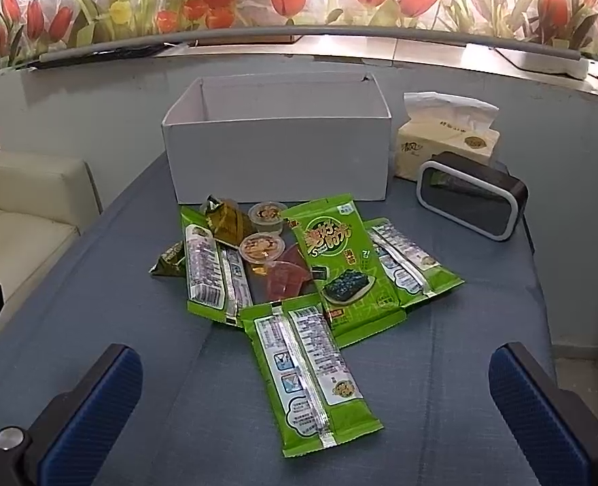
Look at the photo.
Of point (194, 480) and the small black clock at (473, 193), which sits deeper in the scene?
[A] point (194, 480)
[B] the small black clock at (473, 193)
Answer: B
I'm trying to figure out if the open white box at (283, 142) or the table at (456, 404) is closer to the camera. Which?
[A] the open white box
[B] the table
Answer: B
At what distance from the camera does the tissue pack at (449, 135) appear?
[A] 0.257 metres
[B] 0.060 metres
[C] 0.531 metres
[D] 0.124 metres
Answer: C
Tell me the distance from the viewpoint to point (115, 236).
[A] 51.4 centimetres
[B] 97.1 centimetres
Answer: A
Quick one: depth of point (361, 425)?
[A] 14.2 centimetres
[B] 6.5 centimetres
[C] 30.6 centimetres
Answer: C
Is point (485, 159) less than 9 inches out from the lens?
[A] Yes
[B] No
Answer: B
